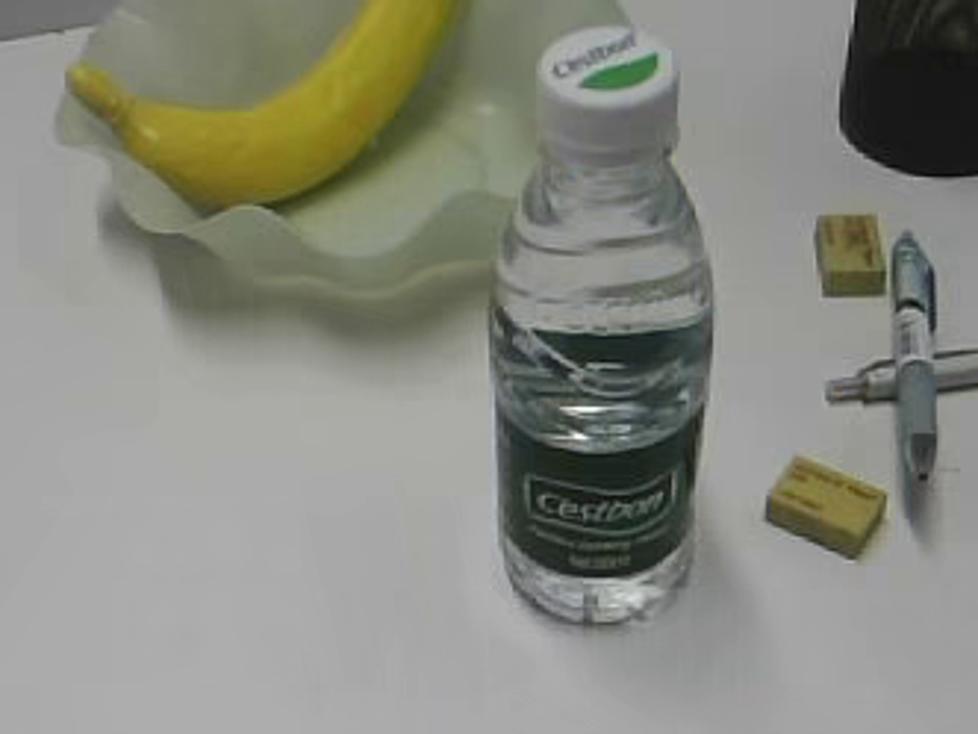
[request] Would sliding the bottle near (602, 275) rightward in the image start closing the horizontal gap to the banana?
[reply] no
[request] Looking from the bottom of the picture upward, is the banana seen earlier than the bottle near (602, 275)?
[reply] no
[request] Were the two exactly the same model, which would appear bigger in this gripper's view, the bottle near (602, 275) or the banana?
[reply] the bottle
[request] If the image were flipped top to bottom before planning, on which side, left or right, would the banana appear?
[reply] left
[request] If the camera's view of one object were obstructed by the other after lining them up, which would be doing the obstructing, the banana or the bottle near (602, 275)?
[reply] the bottle
